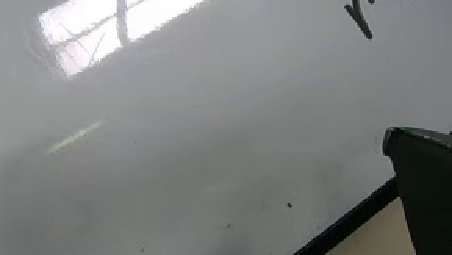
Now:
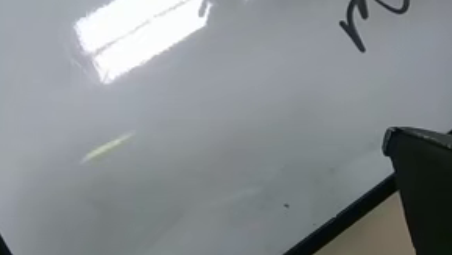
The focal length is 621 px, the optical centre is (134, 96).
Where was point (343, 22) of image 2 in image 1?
[348, 6]
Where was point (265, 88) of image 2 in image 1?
[264, 77]
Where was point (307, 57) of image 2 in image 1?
[309, 44]
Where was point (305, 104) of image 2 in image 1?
[308, 95]
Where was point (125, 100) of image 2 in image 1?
[112, 88]
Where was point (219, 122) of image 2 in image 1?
[215, 114]
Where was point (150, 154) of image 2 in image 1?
[139, 148]
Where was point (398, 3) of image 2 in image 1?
out of view
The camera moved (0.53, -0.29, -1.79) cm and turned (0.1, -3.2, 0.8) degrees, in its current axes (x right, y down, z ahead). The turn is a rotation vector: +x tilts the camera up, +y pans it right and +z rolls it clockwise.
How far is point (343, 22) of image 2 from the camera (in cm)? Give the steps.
Same point in image 1: (348, 6)
Lens distortion: small
With the camera's turn undone = (348, 6) rotated by (-0.1, 3.2, -0.8) degrees = (386, 2)
Disparity in x = 386 − 343 = 43 px
Pixels from centre = 386 − 134 = 252 px
Depth = (focal length × move right − pixels from centre × move ahead) ÷ disparity = (621 × 0.53 − 252 × (-1.79)) ÷ 43 = (329.13 − (-451.08)) ÷ 43 = 780.21 ÷ 43 = 18.1 cm
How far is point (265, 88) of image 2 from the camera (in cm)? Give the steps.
Same point in image 1: (264, 77)
Lens distortion: small
With the camera's turn undone = (264, 77) rotated by (-0.1, 3.2, -0.8) degrees = (300, 76)
Disparity in x = 300 − 265 = 35 px
Pixels from centre = 300 − 134 = 166 px
Depth = (focal length × move right − pixels from centre × move ahead) ÷ disparity = (621 × 0.53 − 166 × (-1.79)) ÷ 35 = (329.13 − (-297.14)) ÷ 35 = 626.27 ÷ 35 = 17.9 cm
